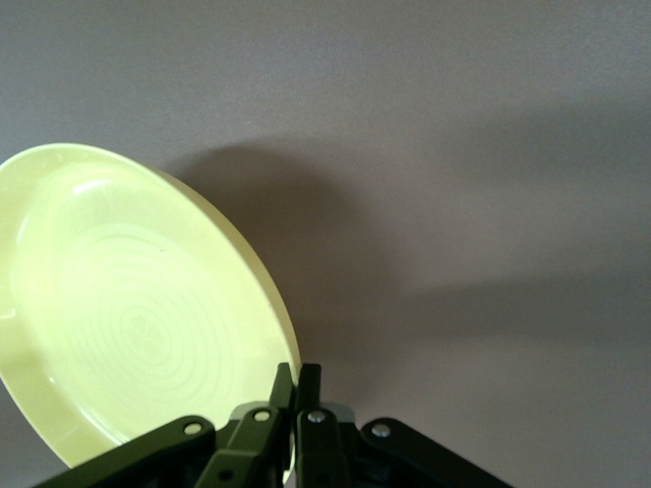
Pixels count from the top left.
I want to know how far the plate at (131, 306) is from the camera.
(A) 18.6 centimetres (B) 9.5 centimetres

(A)

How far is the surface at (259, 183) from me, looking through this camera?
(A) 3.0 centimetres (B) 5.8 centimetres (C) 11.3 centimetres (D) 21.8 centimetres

(D)

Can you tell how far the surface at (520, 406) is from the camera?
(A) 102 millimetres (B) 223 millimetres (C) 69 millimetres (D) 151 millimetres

(B)

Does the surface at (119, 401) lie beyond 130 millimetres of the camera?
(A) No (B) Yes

(B)

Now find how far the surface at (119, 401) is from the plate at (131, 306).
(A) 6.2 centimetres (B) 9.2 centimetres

(A)

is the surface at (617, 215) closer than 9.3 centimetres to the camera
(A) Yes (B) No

(B)

